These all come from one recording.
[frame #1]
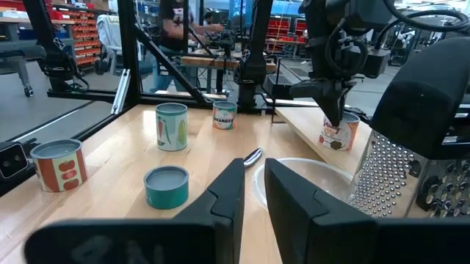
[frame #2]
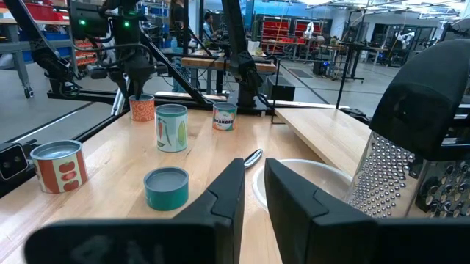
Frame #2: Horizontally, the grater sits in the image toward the right.
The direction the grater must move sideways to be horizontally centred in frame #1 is left.
